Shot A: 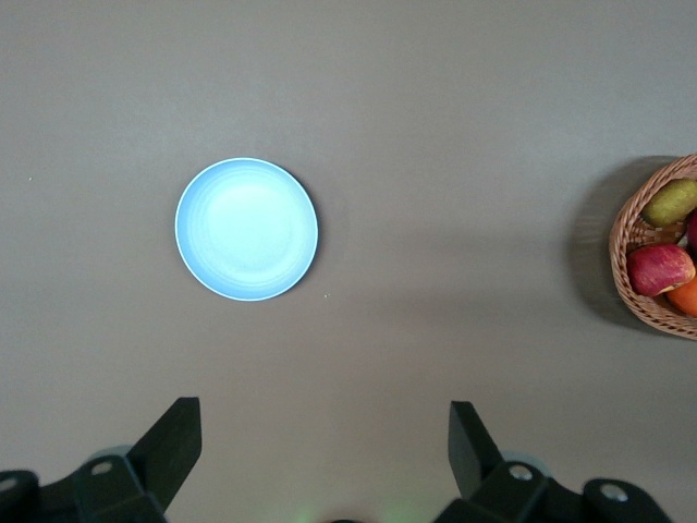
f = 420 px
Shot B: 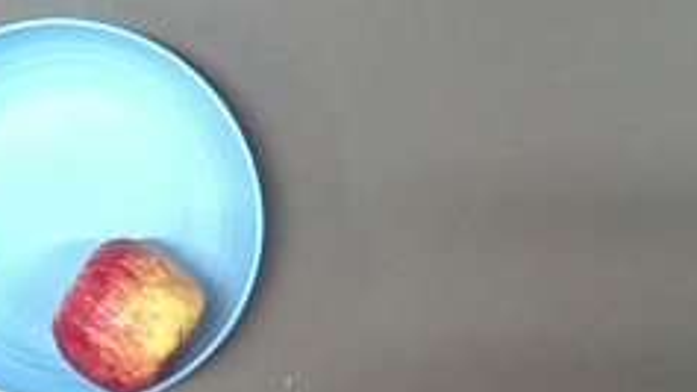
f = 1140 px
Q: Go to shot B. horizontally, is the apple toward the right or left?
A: left
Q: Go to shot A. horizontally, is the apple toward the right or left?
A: right
